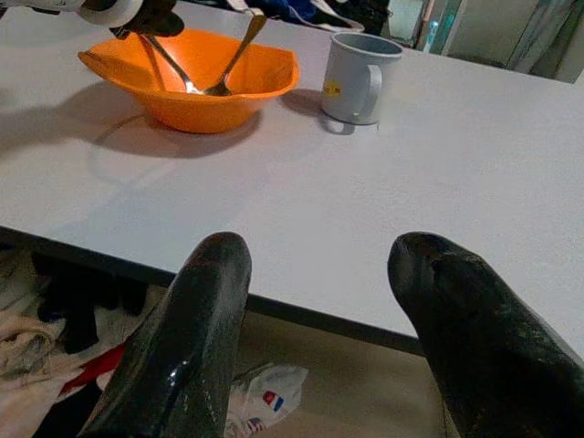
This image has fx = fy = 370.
> Is point [301, 297] further away from the camera than point [455, 203]?
(A) Yes
(B) No
(B)
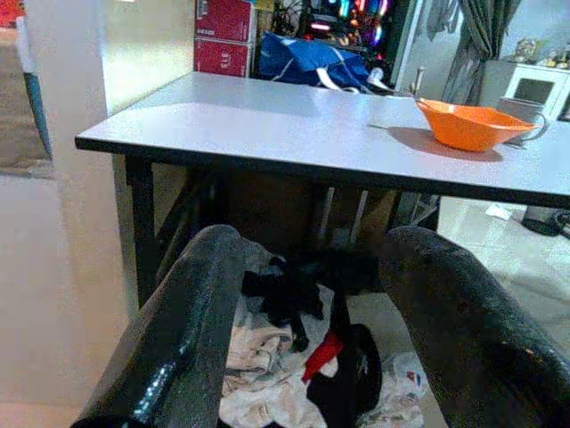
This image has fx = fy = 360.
> Is point [257, 58] further away from the camera than point [439, 167]?
(A) No
(B) Yes
(B)
